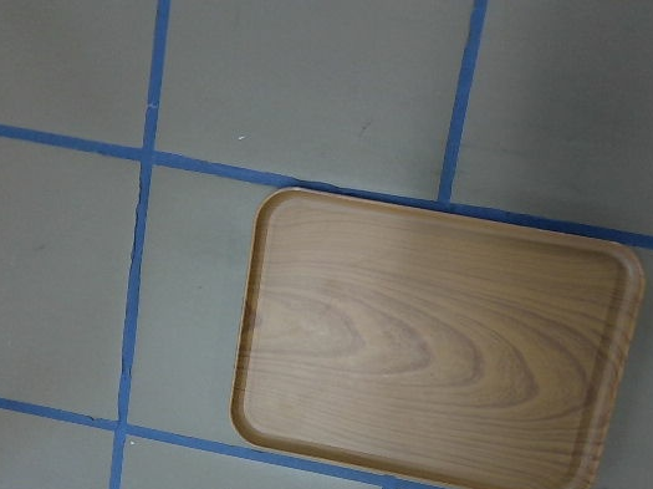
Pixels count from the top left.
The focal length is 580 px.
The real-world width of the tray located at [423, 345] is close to 31 cm.
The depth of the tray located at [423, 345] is 47 cm.
